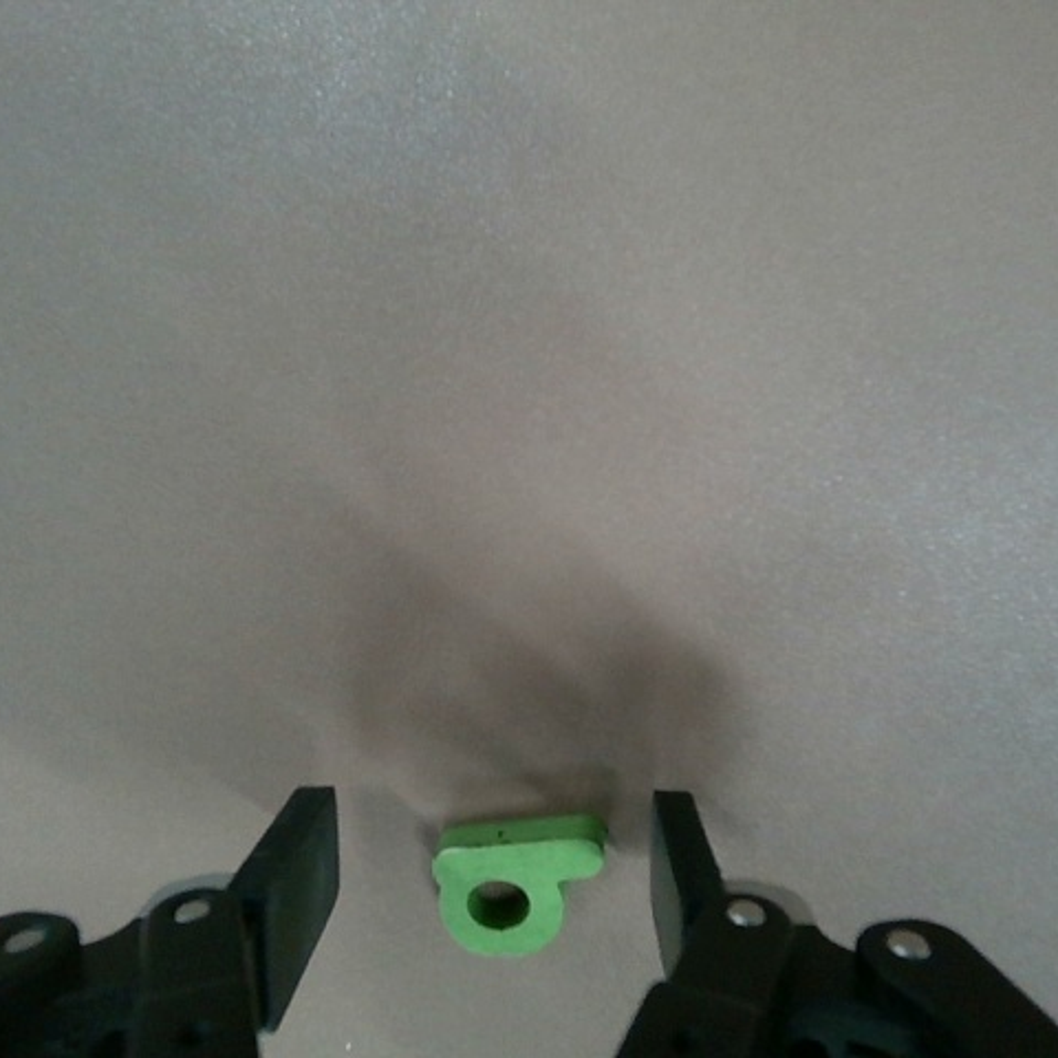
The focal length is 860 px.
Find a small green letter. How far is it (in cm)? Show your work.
Position in the image: (510, 873)
Opposite edges: (517, 819), (527, 953)
Size in the image = √((527 − 517)² + (953 − 819)²) = 134 px
Real size ≈ 2.5 cm
Depth = focal length × real size ÷ size in the image = 860 × 2.5 ÷ 134 = 16.0 cm
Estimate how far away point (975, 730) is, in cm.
15.1
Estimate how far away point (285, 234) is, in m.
0.143
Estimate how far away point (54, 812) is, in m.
0.168
